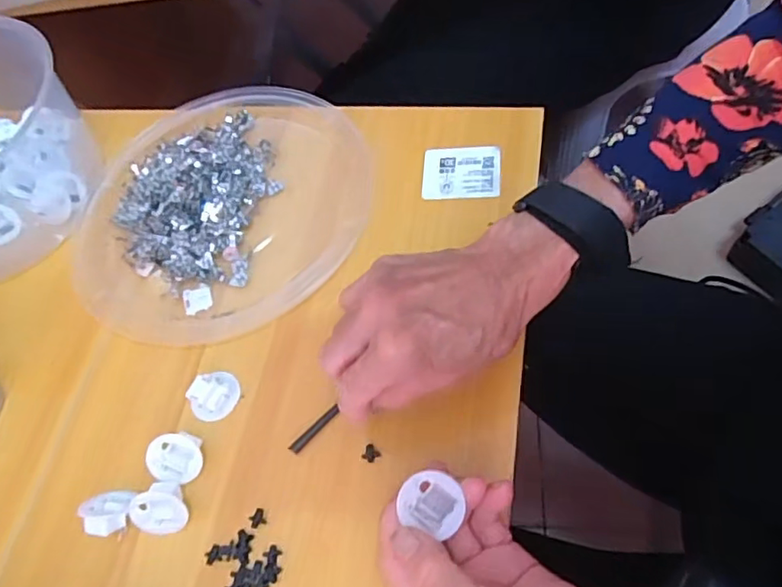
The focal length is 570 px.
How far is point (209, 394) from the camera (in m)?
0.36
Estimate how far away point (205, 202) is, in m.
0.44
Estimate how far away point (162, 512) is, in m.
0.32
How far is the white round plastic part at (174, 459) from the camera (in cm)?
34.6
